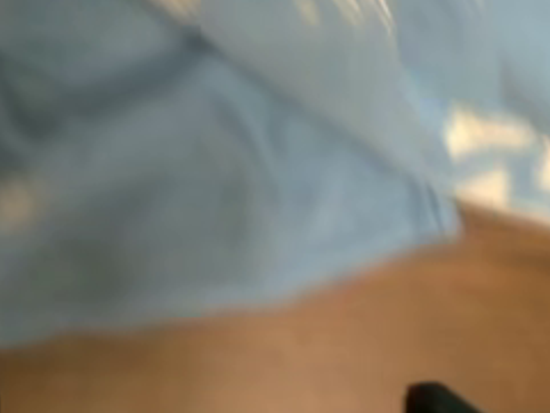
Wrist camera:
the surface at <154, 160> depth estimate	0.244 m
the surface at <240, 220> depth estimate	0.253 m
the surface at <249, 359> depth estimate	0.271 m
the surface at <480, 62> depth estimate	0.244 m
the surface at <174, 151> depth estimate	0.243 m
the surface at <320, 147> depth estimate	0.248 m
